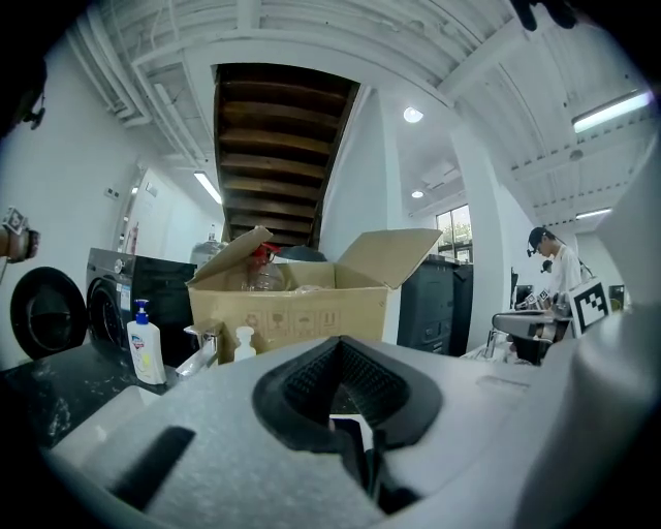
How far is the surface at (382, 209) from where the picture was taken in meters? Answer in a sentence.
The picture puts the surface at (382, 209) at a depth of 0.77 metres.
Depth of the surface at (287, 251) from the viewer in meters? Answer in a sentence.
Judging by eye, the surface at (287, 251) is 1.27 metres from the camera.
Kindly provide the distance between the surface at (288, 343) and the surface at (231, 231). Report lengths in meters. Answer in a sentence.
The 3D distance between the surface at (288, 343) and the surface at (231, 231) comes to 2.31 metres.
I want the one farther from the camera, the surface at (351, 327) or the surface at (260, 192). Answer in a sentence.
Comparing the surface at (351, 327) with the surface at (260, 192), the object at greater depth is the surface at (260, 192).
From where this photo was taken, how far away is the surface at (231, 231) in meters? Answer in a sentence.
The distance from the camera to the surface at (231, 231) is 2.05 metres.
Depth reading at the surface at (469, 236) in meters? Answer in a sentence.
From where the picture was taken, the surface at (469, 236) is about 4.83 metres away.
